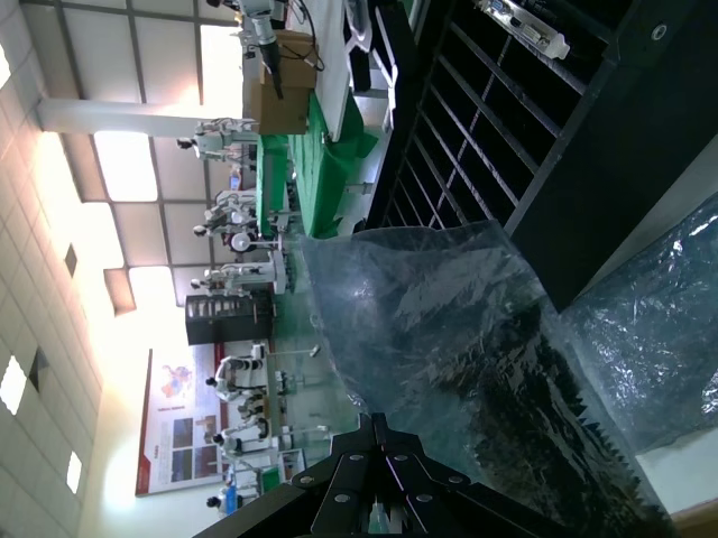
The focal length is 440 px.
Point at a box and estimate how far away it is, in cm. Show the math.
Location: (281, 117)
Edges: (250, 106), (307, 111)
Size in the image = √((307 − 250)² + (111 − 106)²) = 57 px
True size ≈ 25.8 cm
Depth = focal length × true size ÷ size in the image = 440 × 25.8 ÷ 57 = 199.2 cm
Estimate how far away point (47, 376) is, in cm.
570.7
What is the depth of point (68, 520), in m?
6.165
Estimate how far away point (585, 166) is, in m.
0.349
